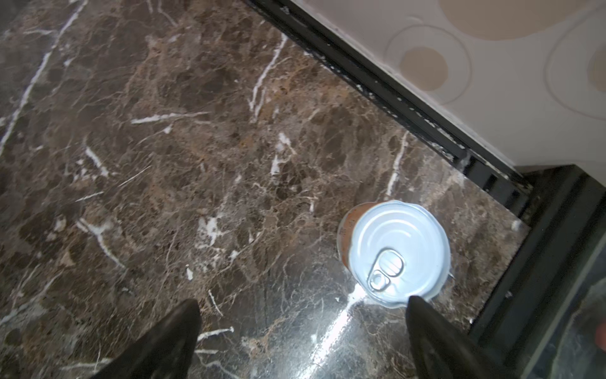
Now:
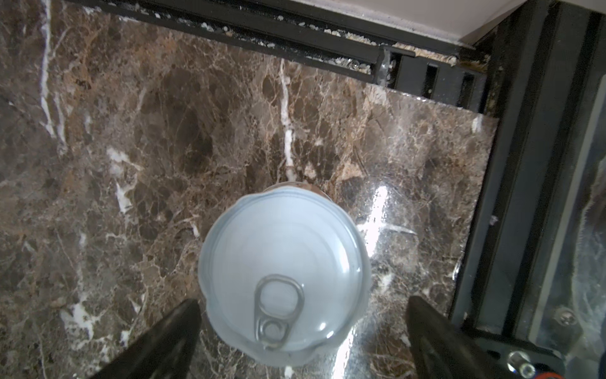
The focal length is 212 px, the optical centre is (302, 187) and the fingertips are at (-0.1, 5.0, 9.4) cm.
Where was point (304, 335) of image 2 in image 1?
[395, 292]
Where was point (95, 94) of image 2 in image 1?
[288, 98]
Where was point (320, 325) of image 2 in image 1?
[407, 290]
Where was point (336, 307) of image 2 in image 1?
[421, 284]
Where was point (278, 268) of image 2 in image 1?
[397, 246]
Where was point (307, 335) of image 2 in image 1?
[397, 294]
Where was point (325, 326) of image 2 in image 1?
[409, 292]
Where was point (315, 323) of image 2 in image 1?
[404, 288]
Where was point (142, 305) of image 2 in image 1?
[255, 239]
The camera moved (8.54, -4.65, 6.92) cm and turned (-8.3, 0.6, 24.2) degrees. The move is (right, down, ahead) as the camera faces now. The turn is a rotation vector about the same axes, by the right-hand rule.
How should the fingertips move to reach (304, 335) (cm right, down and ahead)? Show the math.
Same point in image 1: (395, 292)
Lens distortion: small
Corrected for the turn = (395, 292) rotated by (8.3, -0.6, -24.2) degrees = (415, 213)
Shift in y = 213 - 335 = -122 px
Pixels from centre = 213 - 187 = 26 px
Depth = (focal length * move down - pixels from centre * move ahead) / shift = (212 * (-4.65) - 26 * 6.92) / (-122) = (-985.8 - 179.92) / (-122) = -1165.72 / (-122) = 9.6 cm
Right of the camera ≈ 0.1 cm
Down from the camera ≈ 6.2 cm
From the fingertips = (right, down, depth) - fingertips = (0.1, 6.2, 9.6) - (-0.1, 5.0, 9.4) = (0.2, 1.2, 0.2) cm
Between the fingers? maybe
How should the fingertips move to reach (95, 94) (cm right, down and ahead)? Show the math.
Same point in image 1: (288, 98)
Lens distortion: small
Corrected for the turn = (288, 98) rotated by (8.3, -0.6, -24.2) degrees = (240, 76)
Shift in x = 240 - 95 = 145 px
Pixels from centre = 240 - 302 = -62 px
Depth = (focal length * move right - pixels from centre * move ahead) / shift = (212 * 8.54 - (-62) * 6.92) / 145 = (1810.48 - (-429.04)) / 145 = 2239.52 / 145 = 15.4 cm
Right of the camera ≈ -15.1 cm
Down from the camera ≈ -6.4 cm
From the fingertips = (right, down, depth) - fingertips = (-15.1, -6.4, 15.4) - (-0.1, 5.0, 9.4) = (-15.0, -11.4, 6.0) cm
Between the fingers? no
